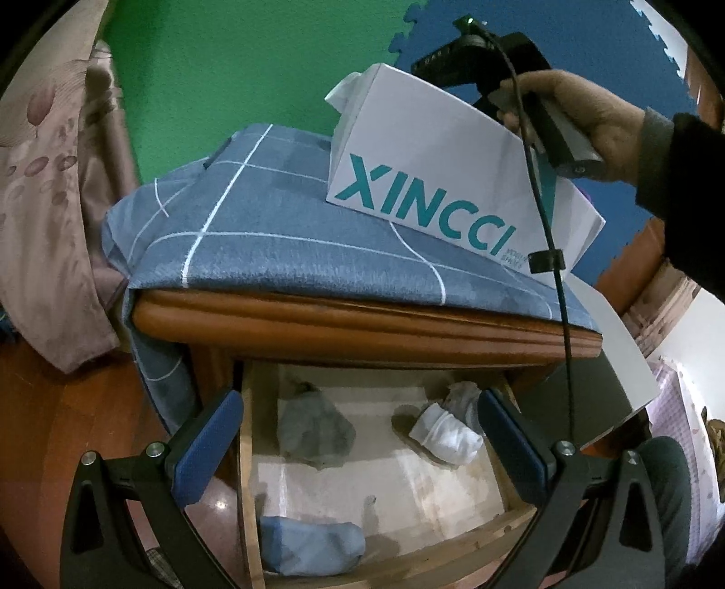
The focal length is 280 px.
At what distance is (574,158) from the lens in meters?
0.12

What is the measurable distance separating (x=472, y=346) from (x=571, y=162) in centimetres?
14.0

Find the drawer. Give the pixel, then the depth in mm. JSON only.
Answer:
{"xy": [385, 471], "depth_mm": 289}

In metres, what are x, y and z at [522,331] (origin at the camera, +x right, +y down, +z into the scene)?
(0.119, 0.018, 0.181)

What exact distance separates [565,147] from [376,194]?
14.5cm

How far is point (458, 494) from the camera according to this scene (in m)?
0.29

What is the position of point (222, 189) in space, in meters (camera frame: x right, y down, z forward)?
(-0.094, -0.081, 0.161)

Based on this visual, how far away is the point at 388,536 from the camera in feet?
0.76

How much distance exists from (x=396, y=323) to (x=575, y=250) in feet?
0.85

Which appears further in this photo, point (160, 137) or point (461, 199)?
point (160, 137)

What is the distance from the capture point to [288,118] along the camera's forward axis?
0.41 m

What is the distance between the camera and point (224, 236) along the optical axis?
0.392 feet

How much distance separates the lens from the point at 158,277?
0.09 m

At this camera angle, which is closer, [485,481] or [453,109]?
[453,109]

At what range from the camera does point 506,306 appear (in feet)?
0.56

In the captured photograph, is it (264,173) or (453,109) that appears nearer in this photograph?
(453,109)

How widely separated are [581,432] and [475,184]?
443 mm

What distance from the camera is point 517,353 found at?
181 mm
